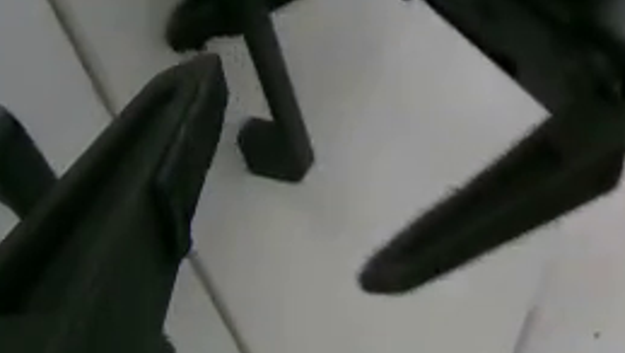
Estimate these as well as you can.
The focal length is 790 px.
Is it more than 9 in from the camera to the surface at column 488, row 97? Yes.
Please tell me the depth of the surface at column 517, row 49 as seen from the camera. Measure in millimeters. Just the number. 208
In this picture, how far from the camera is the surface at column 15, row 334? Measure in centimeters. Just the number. 8.5
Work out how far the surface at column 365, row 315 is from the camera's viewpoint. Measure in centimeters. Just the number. 41.9
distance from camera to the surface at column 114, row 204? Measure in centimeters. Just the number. 10.1
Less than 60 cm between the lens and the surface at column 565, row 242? No.
